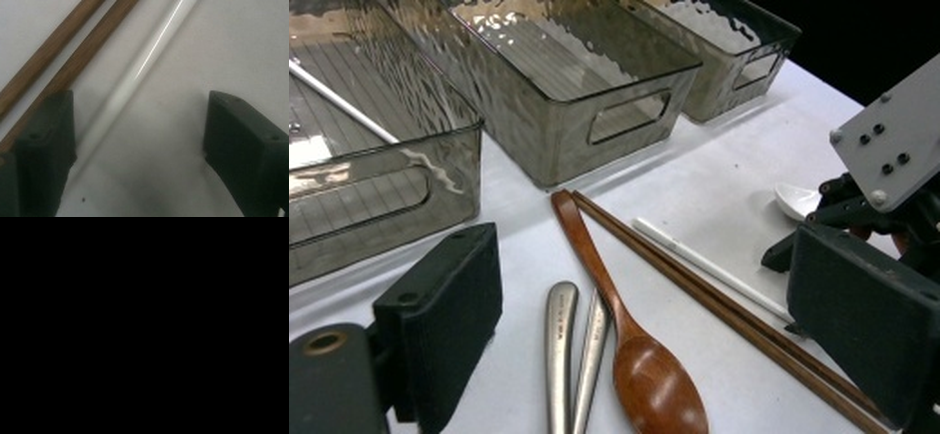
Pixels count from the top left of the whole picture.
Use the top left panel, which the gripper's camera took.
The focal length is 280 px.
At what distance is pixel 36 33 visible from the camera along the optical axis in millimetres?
106

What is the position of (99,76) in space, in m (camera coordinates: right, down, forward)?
(-0.018, -0.012, 0.108)

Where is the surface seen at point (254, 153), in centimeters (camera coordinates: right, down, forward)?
(2.6, 1.0, 7.0)

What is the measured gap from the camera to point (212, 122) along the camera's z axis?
0.089 metres

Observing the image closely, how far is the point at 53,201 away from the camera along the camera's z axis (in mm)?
68

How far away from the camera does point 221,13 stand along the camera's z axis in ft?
0.366

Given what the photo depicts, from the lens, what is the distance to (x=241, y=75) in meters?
0.113

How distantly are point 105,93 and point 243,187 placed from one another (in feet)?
0.191

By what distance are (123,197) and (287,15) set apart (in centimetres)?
9.5

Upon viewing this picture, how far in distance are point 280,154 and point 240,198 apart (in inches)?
0.66

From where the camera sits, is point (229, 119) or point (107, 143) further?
point (107, 143)

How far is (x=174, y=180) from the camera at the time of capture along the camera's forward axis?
0.112 meters

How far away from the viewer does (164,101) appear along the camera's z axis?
0.111m

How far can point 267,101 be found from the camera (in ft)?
0.374

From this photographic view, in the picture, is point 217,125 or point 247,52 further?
point 247,52

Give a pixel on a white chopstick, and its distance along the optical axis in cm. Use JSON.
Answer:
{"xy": [145, 62], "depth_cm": 11.0}

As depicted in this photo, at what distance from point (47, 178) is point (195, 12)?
0.272ft
